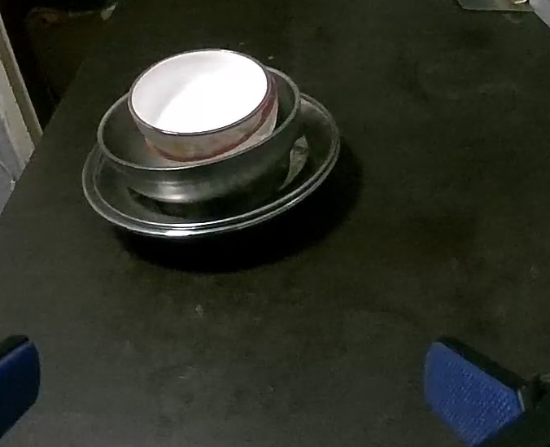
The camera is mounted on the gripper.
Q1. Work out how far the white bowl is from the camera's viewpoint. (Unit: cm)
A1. 36 cm or so.

